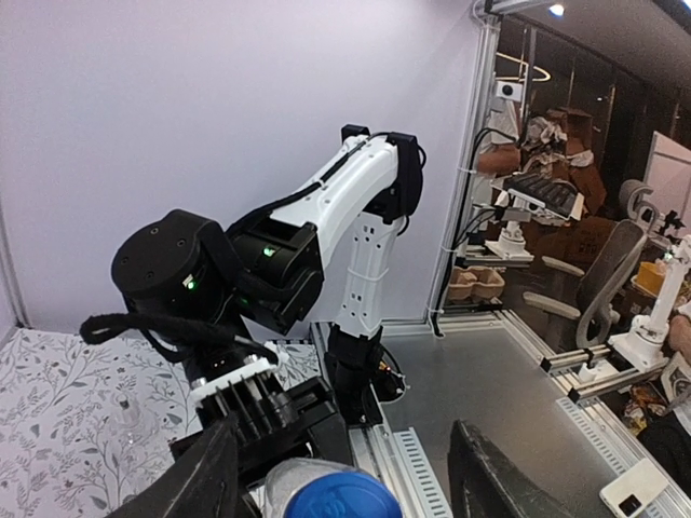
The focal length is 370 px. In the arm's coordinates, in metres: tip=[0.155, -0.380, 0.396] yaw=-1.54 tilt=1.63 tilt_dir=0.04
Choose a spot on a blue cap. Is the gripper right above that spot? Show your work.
Blue cap: at (339, 495)
Going straight down, the gripper lands: below the picture
Gap right in the picture ≈ -0.001 m
Gap up in the picture ≈ -0.019 m, after correcting for the viewing angle (in raw pixels, the point is above the landing spot)
Picture right, in the arm's axes = (cos(yaw), sin(yaw)) = (cos(-1.54), sin(-1.54)) = (0.031, -1.000)
Picture up, in the arm's axes = (-sin(yaw), cos(yaw)) = (1.000, 0.031)
Move = gap right × picture right + gap up × picture up = -0.001 × (0.031, -1.000) + (-0.019) × (1.000, 0.031) = (-0.019, 0.000) m
New position = tip + move = (0.155, -0.380) + (-0.019, 0.000) = (0.136, -0.380) m
Distance to move = √((-0.019)² + 0.000²) = 0.019 m
Lined up (within 0.02 m)? 0.019 < 0.02, so yes
